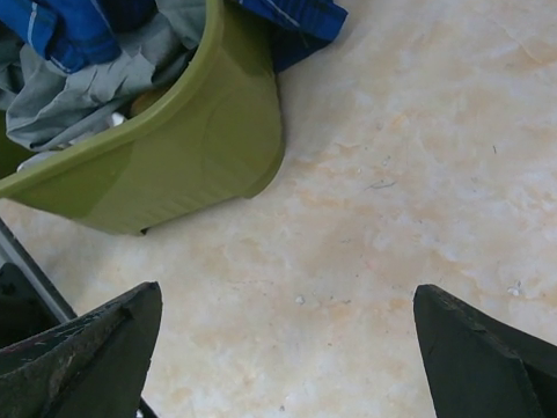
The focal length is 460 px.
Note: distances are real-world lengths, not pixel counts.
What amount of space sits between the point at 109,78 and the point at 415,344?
0.303 m

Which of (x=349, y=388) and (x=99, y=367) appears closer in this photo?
(x=99, y=367)

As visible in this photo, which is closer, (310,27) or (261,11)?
(261,11)

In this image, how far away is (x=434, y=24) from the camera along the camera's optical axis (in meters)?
0.444

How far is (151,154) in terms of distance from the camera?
0.350 m

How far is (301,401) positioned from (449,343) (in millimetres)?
275

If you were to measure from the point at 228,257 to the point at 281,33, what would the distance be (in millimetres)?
243

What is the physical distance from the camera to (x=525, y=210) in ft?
1.109

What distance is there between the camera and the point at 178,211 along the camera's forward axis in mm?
451

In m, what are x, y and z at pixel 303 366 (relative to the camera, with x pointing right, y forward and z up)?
(0.021, 0.368, -0.130)

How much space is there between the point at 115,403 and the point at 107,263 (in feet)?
1.423

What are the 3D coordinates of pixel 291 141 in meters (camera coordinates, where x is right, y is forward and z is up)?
(0.013, 0.467, 0.068)

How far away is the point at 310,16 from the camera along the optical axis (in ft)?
1.423

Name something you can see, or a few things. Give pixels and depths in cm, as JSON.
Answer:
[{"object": "plain grey shirt", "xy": [80, 93], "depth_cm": 35.3}]

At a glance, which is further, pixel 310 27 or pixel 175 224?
pixel 175 224

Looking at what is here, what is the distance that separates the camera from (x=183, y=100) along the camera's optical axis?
31.2 cm

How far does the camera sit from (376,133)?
1.393ft

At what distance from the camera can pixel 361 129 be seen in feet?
1.425
